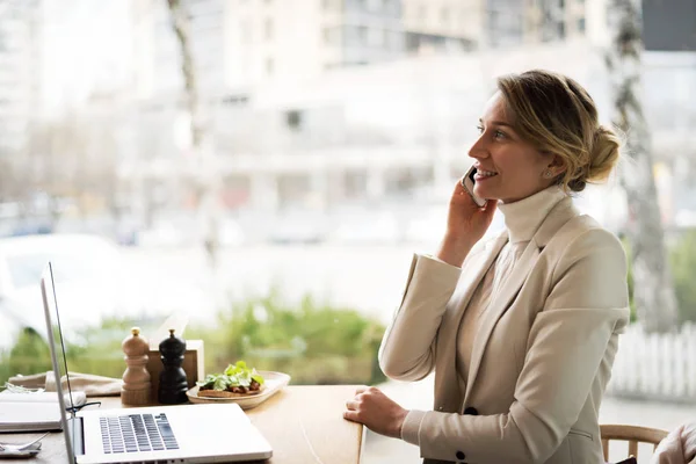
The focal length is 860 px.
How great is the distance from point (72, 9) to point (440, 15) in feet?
6.18

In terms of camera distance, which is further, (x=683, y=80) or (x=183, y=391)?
(x=683, y=80)

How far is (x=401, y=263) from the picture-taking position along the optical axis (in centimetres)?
440

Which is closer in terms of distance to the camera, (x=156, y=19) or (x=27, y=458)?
(x=27, y=458)

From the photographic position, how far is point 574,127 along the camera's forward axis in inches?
70.3

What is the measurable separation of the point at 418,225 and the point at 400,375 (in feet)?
7.80

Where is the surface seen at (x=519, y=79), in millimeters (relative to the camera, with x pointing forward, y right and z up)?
(1796, 357, 318)

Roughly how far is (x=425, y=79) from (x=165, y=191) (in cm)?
145

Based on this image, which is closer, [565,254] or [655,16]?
[565,254]

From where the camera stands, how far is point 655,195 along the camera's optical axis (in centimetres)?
466

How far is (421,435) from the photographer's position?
1755 millimetres

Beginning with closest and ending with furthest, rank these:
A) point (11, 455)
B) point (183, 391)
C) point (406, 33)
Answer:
point (11, 455)
point (183, 391)
point (406, 33)

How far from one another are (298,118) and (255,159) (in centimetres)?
30

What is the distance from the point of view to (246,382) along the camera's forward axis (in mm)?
2090

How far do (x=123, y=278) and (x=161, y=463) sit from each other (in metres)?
2.86

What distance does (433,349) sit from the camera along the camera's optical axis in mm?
2018

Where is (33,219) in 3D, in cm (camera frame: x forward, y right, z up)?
(435, -159, 6)

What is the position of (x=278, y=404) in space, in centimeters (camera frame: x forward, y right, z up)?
(209, -17, -42)

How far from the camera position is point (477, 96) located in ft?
14.6

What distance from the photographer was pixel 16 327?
13.4 ft

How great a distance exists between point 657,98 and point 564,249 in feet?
10.6

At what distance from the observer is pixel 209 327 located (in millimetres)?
4309

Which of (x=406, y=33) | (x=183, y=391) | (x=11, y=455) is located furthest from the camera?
(x=406, y=33)
